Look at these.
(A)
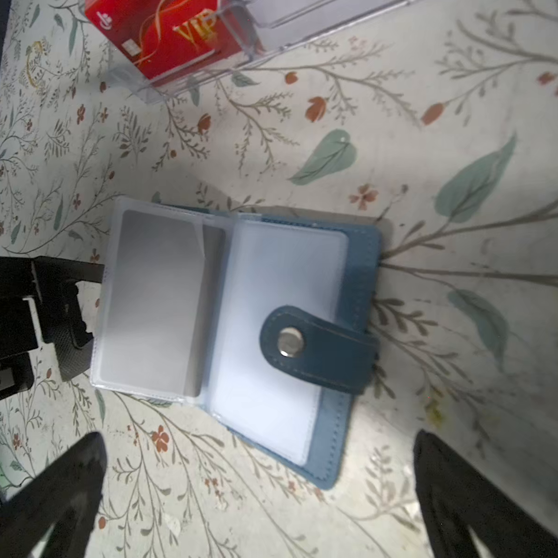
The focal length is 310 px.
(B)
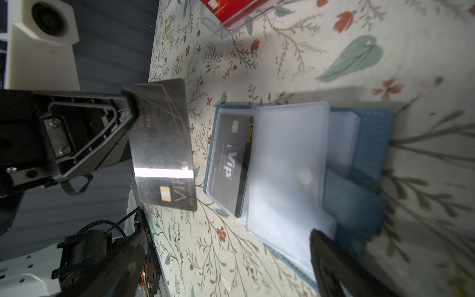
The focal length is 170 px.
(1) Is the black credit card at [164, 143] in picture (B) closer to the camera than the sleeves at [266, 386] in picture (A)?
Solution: Yes.
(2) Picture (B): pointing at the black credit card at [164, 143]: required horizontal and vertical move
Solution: 1.7 inches to the left, 1.4 inches up.
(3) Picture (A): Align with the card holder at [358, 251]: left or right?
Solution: Right.
